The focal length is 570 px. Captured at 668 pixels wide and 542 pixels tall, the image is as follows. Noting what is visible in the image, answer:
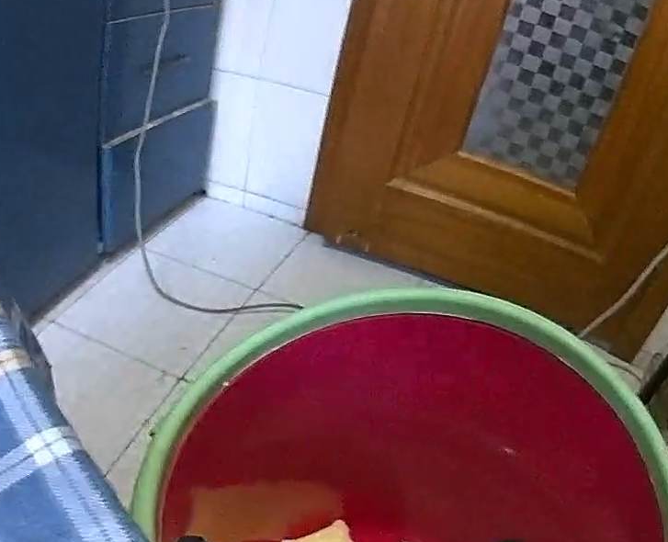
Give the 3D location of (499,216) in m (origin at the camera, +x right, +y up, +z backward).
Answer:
(0.349, 0.126, -1.180)

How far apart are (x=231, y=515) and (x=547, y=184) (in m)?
1.00

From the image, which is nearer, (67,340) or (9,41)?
(9,41)

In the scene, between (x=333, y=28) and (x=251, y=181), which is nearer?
(x=333, y=28)

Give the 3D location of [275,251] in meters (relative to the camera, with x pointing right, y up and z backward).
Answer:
(-0.135, 0.047, -1.308)

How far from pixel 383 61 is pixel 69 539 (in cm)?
108.6

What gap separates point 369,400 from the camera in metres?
0.33

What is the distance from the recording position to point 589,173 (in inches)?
42.41

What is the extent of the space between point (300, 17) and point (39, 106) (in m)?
0.60

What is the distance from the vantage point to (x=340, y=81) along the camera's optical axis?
1.15m

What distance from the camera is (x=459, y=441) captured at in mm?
338

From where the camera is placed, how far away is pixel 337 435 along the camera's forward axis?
0.34 meters

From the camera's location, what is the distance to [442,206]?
47.37 inches

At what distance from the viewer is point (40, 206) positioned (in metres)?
0.89

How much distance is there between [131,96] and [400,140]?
0.54m

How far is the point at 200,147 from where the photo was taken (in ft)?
4.36

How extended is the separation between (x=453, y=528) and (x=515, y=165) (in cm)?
90.6

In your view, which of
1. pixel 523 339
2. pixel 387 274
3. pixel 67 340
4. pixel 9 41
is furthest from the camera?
pixel 387 274

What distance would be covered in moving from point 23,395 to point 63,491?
1.83 inches

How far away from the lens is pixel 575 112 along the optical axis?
103.8 cm

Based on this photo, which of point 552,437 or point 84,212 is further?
point 84,212

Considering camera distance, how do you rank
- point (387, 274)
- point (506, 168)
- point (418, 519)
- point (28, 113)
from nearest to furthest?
point (418, 519) → point (28, 113) → point (506, 168) → point (387, 274)

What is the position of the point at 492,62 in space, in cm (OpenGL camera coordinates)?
(29.8, 42.1, -103.6)
